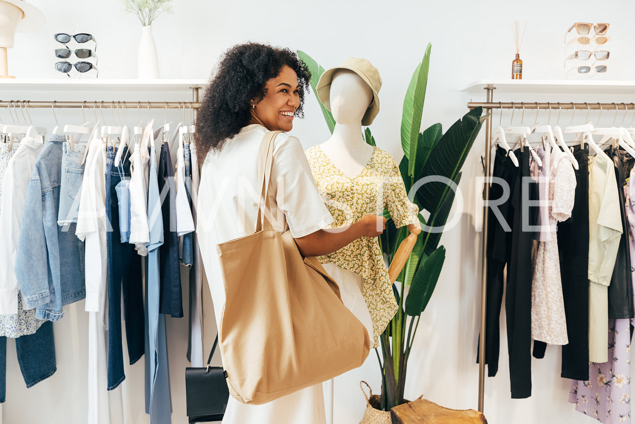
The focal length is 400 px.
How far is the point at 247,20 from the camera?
2031 millimetres

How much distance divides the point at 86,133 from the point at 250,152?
47.5 inches

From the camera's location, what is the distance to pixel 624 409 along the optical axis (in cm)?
180

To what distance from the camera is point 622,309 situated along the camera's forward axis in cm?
180

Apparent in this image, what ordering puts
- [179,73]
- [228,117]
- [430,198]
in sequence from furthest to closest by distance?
[179,73] → [430,198] → [228,117]

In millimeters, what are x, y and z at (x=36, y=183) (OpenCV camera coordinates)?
(-1138, -114, 1612)

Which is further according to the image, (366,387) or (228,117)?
(366,387)

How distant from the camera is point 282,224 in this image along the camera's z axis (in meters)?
0.99

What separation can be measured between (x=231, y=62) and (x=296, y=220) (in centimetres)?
44

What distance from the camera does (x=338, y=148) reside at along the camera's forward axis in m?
1.37

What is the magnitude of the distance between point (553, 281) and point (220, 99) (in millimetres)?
1645

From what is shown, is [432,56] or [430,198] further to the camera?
[432,56]

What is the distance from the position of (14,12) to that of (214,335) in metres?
1.72

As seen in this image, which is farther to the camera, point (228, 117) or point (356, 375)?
point (356, 375)

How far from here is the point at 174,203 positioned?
1732 mm

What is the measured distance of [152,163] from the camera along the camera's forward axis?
1.71 meters

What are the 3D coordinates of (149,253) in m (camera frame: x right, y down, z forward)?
(-0.72, 0.18, 1.71)

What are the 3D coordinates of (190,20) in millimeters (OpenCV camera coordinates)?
(-641, -972, 2018)

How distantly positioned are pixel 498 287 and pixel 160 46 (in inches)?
82.1

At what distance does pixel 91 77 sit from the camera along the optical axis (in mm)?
1920

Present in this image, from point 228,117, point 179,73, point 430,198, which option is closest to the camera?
point 228,117

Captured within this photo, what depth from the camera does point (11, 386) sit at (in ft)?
6.74

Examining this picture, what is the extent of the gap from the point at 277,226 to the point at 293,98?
0.35 metres
